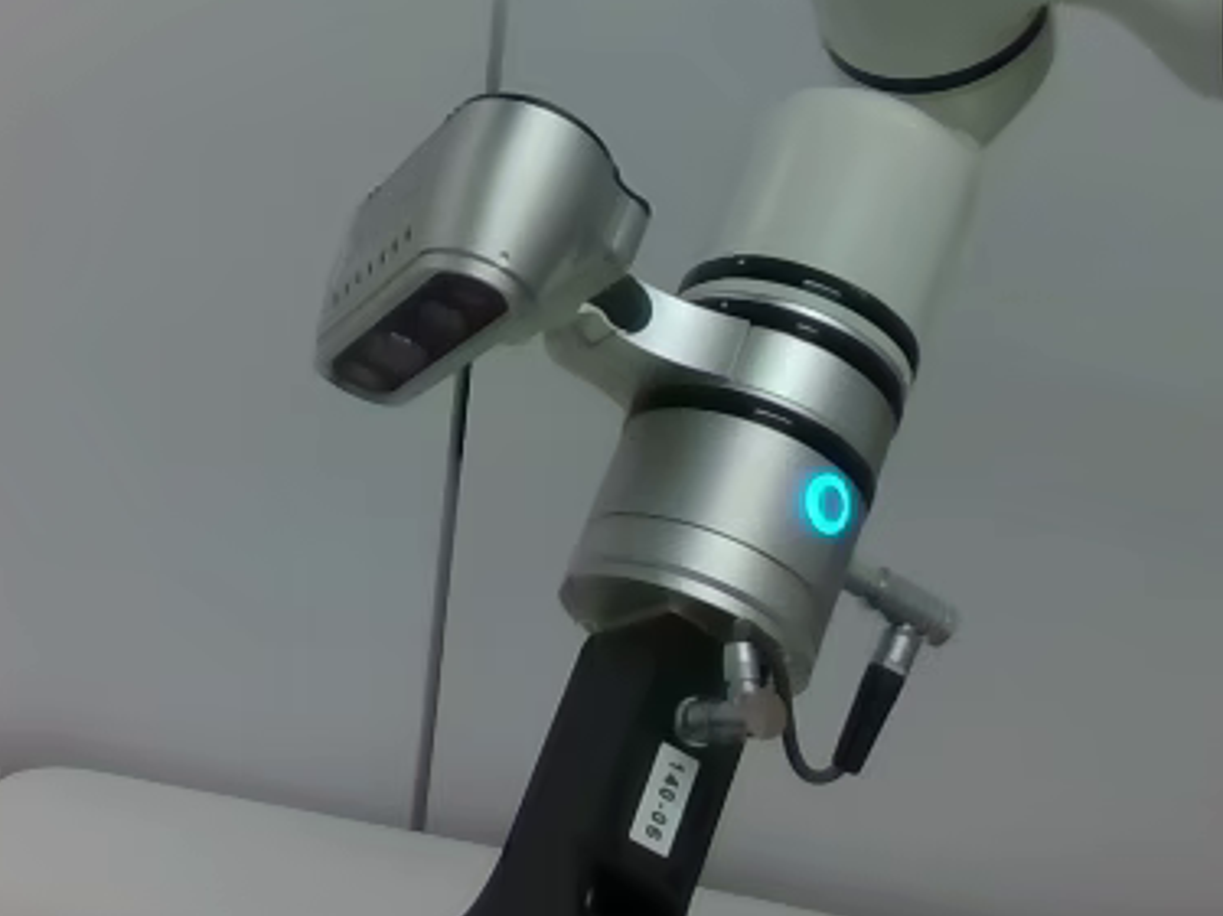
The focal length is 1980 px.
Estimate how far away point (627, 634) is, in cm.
48.7
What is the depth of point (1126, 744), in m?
0.789
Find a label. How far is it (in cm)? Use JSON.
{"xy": [663, 806], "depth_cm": 46.3}
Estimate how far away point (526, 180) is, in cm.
47.5
